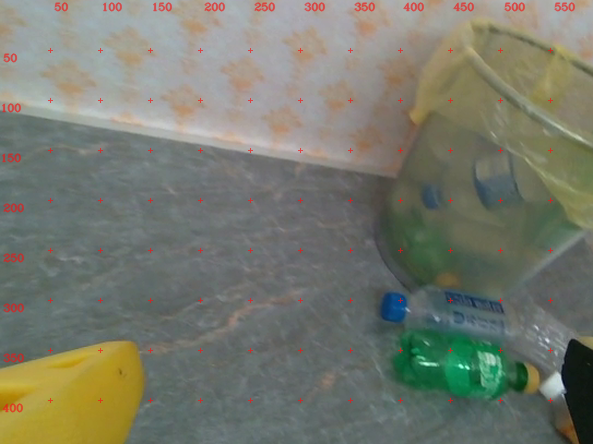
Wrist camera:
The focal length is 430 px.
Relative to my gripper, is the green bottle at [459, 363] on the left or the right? right
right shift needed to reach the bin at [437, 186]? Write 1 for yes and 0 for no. 1
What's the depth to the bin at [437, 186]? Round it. 48 cm
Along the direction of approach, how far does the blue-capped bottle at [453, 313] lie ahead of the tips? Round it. 31 cm
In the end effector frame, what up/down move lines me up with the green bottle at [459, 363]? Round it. 26 cm down
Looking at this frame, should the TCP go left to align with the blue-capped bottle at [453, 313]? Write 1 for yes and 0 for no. 0
